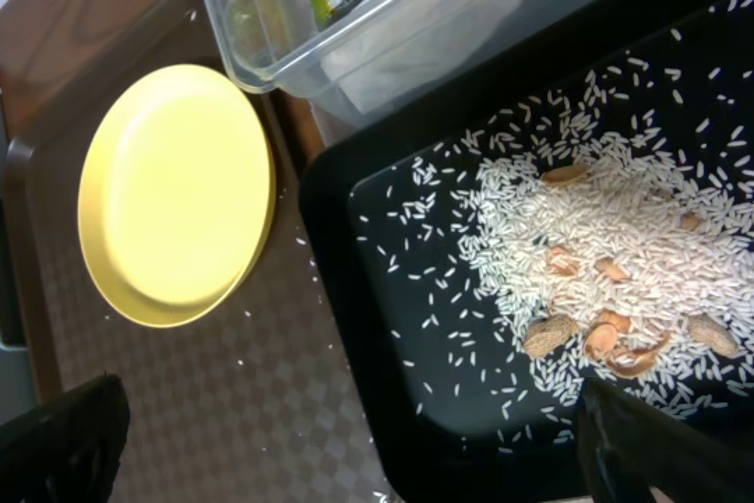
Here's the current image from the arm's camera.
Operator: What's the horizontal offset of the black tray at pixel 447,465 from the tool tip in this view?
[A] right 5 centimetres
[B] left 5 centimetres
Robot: [A]
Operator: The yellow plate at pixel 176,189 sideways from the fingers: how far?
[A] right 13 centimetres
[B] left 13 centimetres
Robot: [B]
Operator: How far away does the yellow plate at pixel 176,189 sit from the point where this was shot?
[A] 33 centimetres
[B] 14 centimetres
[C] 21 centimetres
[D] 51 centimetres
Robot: [A]
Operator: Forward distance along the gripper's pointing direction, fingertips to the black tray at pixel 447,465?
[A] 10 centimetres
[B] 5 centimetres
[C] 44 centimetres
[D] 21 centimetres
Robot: [A]
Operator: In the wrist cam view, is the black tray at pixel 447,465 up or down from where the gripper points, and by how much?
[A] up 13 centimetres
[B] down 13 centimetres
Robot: [B]
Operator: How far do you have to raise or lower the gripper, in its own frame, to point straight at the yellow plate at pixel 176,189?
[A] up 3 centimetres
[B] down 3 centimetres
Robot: [B]
